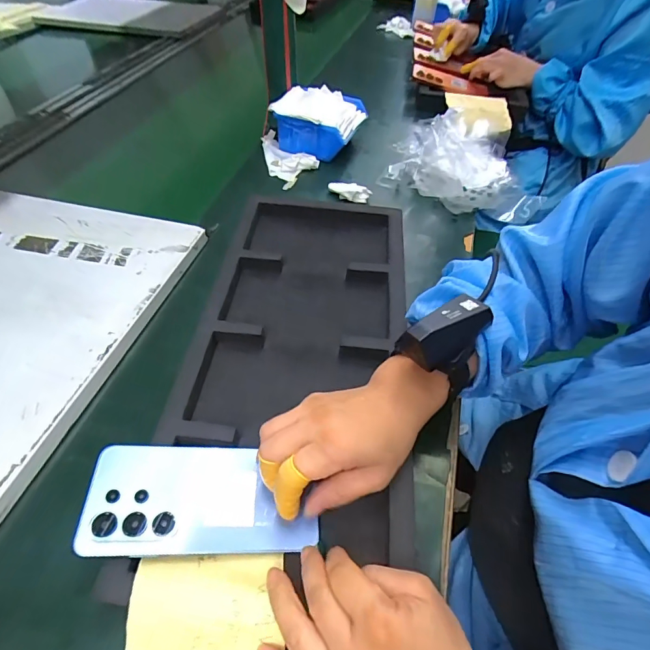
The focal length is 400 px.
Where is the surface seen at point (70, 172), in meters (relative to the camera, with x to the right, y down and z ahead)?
(-0.700, -0.419, 1.108)

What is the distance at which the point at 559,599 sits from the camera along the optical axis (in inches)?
9.97

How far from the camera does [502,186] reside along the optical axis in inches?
24.70

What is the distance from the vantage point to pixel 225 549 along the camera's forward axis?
0.961ft

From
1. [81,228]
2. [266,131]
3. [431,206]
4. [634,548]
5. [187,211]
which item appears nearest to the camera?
[634,548]

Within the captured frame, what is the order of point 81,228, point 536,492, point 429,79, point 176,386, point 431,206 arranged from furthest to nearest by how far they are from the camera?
point 429,79, point 431,206, point 81,228, point 176,386, point 536,492

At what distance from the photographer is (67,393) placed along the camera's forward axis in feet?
1.24

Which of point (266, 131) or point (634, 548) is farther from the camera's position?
point (266, 131)

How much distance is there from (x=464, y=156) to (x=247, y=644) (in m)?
0.64

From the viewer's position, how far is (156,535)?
28.7 centimetres

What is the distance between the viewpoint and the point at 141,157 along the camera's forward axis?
1.20 meters

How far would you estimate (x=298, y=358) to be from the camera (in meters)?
0.43

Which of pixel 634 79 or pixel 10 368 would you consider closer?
pixel 10 368

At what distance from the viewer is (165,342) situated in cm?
43.7

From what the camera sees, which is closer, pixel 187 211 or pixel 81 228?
pixel 81 228

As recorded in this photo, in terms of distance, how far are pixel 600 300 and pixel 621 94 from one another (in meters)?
0.77

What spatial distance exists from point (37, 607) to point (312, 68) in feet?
4.22

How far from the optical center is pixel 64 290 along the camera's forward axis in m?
0.47

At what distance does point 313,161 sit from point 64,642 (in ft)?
2.12

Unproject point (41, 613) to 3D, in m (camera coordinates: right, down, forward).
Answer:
(-0.202, 0.205, 0.287)

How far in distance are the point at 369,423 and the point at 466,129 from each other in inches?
25.13

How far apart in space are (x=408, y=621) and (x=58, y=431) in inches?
12.63

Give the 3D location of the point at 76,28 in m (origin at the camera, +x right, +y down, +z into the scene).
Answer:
(-0.707, -0.845, 1.149)
